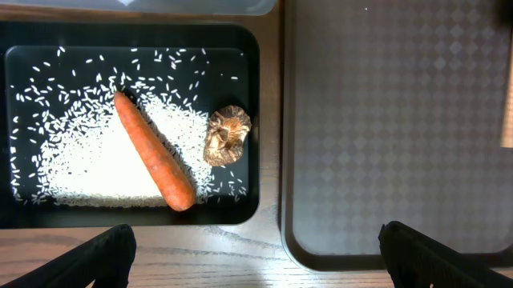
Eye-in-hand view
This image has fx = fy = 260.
**Question:** how far is the hand from the black tray seen at x=26, y=36 at the finger tips
Reply in plain English.
**Answer:** It's 30.8 cm.

**Question:** how far is the hand from the orange carrot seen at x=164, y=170 at the finger tips
Reply in plain English.
**Answer:** It's 18.2 cm.

